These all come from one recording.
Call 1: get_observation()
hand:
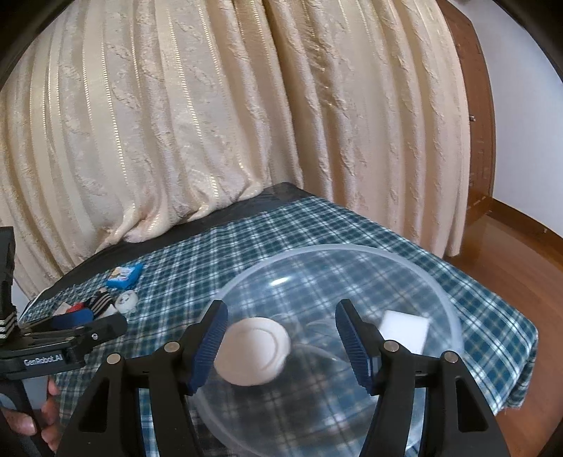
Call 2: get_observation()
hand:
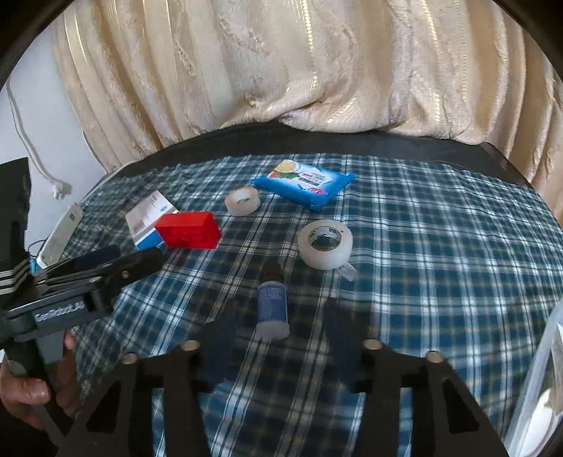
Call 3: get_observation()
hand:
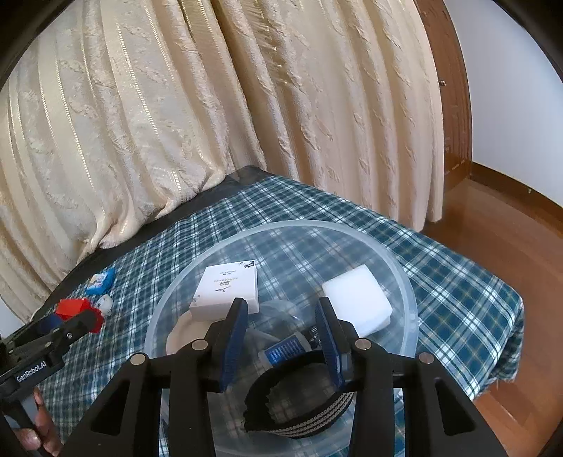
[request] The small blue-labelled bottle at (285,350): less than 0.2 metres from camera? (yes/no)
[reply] yes
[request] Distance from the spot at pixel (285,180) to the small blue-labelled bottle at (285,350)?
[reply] 0.360 metres
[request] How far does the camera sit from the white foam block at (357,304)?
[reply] 0.144 metres
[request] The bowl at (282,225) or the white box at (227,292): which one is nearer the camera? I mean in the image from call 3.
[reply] the white box
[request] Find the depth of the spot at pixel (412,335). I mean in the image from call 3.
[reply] 0.107 metres
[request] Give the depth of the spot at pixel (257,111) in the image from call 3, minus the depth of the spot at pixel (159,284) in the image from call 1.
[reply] 0.200 metres
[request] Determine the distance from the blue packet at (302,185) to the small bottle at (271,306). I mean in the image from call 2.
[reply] 0.126 metres
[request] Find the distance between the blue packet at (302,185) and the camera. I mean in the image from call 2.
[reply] 0.206 metres
